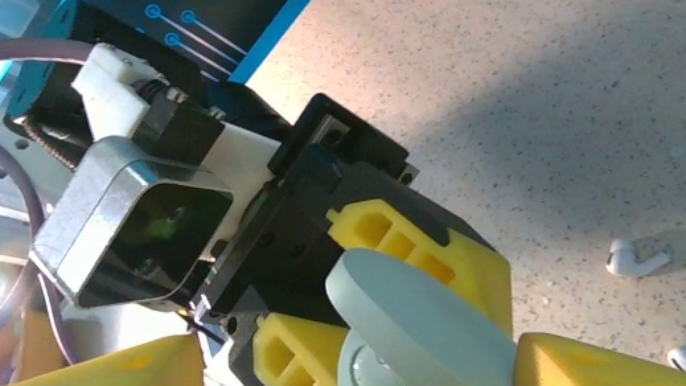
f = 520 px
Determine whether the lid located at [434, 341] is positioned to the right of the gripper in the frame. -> yes
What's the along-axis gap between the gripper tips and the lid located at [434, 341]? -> approx. 0.007 meters
